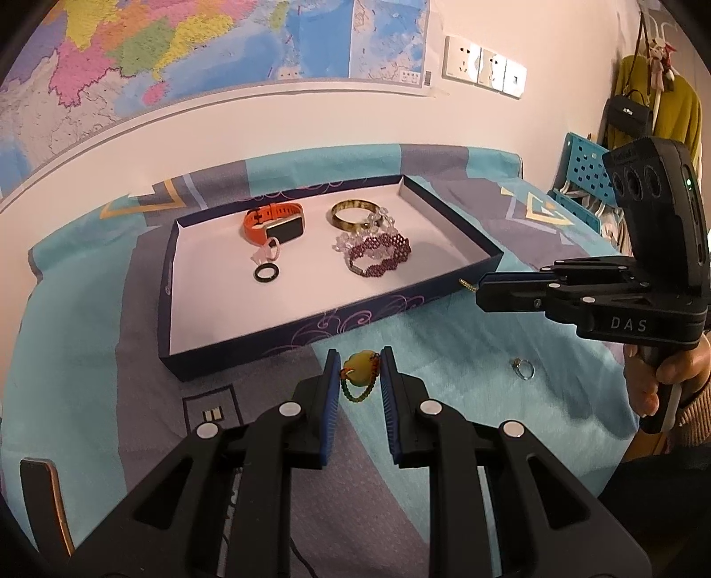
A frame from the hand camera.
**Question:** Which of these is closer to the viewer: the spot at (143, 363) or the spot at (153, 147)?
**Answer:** spot at (143, 363)

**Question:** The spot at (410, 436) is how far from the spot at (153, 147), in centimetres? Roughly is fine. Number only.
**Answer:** 42

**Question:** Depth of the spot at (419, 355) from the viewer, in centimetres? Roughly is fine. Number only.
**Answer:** 19

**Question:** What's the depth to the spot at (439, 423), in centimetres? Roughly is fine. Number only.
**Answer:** 7

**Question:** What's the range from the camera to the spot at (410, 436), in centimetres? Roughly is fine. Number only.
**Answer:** 7

